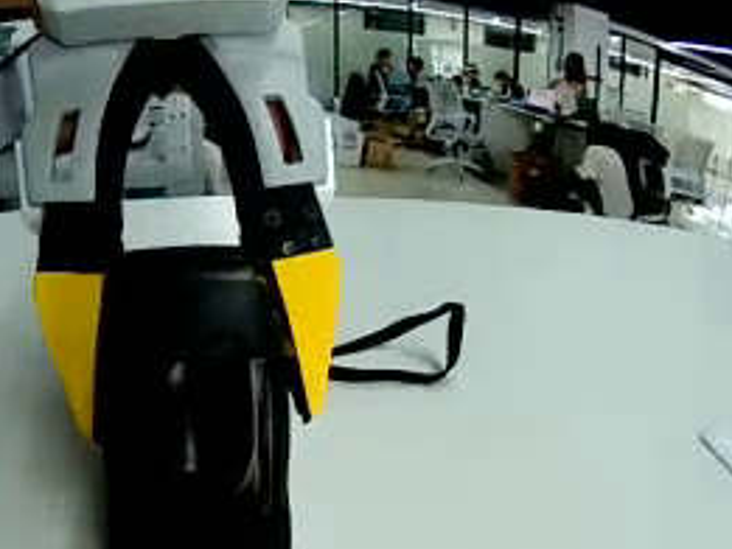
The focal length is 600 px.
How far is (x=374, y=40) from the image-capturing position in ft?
19.070

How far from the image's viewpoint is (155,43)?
17.7 centimetres

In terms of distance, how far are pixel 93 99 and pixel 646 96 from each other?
6400mm

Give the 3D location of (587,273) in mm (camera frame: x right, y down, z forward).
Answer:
(188, -8, 477)

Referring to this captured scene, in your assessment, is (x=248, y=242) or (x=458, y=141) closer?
(x=248, y=242)

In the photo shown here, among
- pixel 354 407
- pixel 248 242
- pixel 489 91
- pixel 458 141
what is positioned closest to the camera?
pixel 248 242

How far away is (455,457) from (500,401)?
5.2cm

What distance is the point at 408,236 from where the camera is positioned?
1.665ft

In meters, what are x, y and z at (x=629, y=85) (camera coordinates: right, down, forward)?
(2.801, -2.017, 5.516)

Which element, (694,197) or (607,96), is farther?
(607,96)

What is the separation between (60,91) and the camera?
0.546 feet

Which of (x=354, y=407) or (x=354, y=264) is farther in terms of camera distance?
(x=354, y=264)

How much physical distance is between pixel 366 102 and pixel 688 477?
5.718 m

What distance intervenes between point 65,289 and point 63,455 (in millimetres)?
74

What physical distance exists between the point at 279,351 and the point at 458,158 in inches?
202.46

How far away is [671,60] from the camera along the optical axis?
5.452 m

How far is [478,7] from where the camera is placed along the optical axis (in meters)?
5.817

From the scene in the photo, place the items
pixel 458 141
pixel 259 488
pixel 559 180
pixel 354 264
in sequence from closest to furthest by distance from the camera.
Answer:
pixel 259 488 → pixel 354 264 → pixel 559 180 → pixel 458 141

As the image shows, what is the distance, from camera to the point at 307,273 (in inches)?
6.68

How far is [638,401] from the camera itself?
0.910 ft

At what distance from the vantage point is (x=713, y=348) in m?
0.364

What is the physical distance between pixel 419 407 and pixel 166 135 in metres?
0.975

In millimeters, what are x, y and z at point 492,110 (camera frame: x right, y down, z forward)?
(1149, -1444, 5010)
